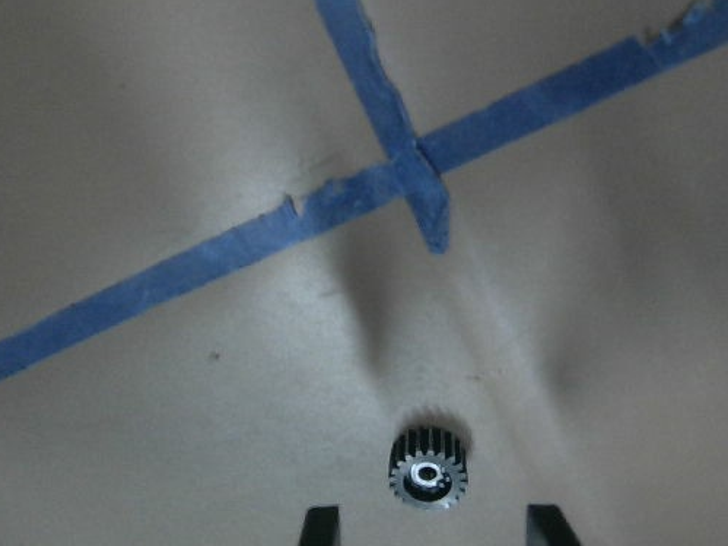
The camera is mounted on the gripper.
**Question:** Report the depth value at the spot at pixel column 412, row 193. Measure in metres. Roughly is fine. Digits only.
**Answer:** 0.16

**Question:** From where this photo was taken, how far away is the spot at pixel column 142, row 317 (metres)? Roughly is fine. Digits only.
**Answer:** 0.18

**Question:** How much extra depth does the spot at pixel column 353, row 475 have over the spot at pixel column 0, row 83 (metres)? Roughly is fine. Digits only.
**Answer:** 0.03

